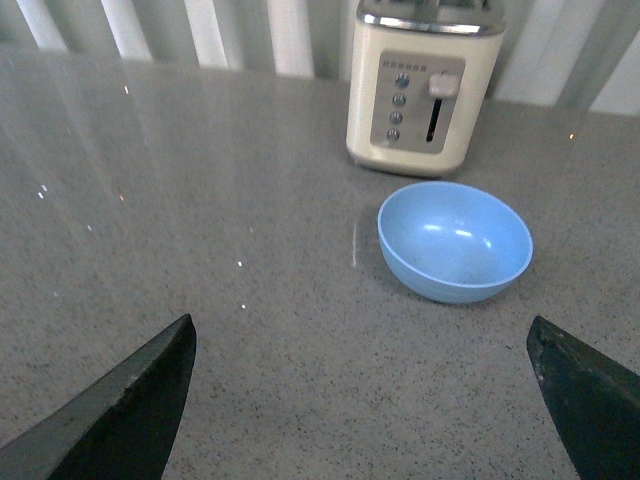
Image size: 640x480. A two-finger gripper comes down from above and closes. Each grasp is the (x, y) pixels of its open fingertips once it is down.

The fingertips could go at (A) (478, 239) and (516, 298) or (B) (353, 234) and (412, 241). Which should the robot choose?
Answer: B

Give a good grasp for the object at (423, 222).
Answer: [[454, 252], [533, 275]]

